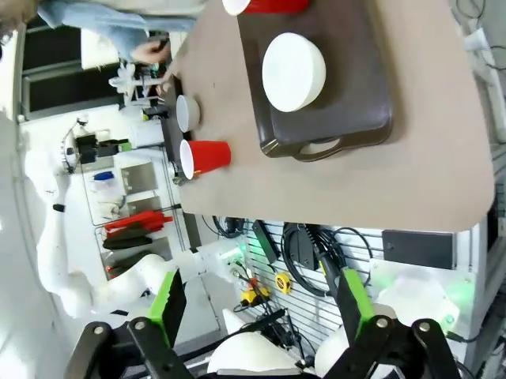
How wide is the red cup near column 202, row 157, so I know how far to open the claw?
roughly 8cm

how long the red cup near column 202, row 157 in real life
close to 12cm

Say the depth of the red cup near column 202, row 157.
67cm or so.

